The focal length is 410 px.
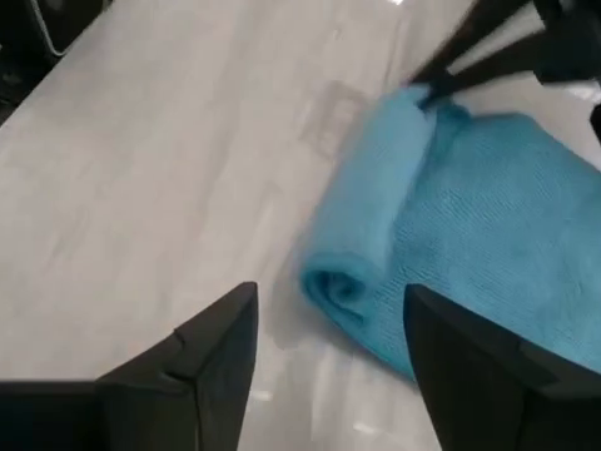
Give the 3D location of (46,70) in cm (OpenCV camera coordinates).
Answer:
(-10.8, -6.6, 16.9)

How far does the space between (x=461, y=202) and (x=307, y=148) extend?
0.08 metres

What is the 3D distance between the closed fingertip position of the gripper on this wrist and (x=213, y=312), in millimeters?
38

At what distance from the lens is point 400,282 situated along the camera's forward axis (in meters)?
0.17

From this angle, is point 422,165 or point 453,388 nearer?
point 453,388

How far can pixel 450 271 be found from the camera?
7.00 inches

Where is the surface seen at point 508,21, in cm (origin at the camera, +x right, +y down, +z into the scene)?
(9.4, -9.2, 18.2)

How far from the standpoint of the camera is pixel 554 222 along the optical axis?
204 mm

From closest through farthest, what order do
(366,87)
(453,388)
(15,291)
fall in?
(453,388)
(15,291)
(366,87)

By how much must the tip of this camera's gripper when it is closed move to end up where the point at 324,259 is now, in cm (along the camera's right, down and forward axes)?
(-0.1, -0.7, 3.3)

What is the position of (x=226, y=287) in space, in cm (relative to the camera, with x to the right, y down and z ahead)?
(-2.8, 2.3, 15.1)

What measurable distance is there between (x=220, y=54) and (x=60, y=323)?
142 mm

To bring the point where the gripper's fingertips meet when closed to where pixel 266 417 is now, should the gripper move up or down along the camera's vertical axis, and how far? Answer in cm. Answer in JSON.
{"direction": "down", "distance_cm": 4.6}

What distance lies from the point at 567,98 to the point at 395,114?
14.9cm

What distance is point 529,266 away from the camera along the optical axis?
0.19m

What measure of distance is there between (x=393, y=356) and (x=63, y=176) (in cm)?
14.3

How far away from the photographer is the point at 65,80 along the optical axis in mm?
170

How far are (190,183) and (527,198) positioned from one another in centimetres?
16.4

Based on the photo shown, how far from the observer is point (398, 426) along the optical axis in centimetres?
14.5

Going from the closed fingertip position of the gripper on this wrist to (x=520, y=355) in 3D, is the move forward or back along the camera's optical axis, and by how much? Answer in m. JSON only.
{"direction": "back", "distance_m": 0.041}

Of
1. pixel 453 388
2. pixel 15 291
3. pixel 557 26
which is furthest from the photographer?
pixel 557 26

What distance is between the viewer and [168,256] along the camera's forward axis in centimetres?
15.0

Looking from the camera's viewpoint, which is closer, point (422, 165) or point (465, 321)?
point (465, 321)

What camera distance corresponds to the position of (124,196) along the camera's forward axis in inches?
6.13

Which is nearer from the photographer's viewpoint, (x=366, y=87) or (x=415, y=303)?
(x=415, y=303)

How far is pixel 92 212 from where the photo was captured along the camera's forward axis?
0.491 feet
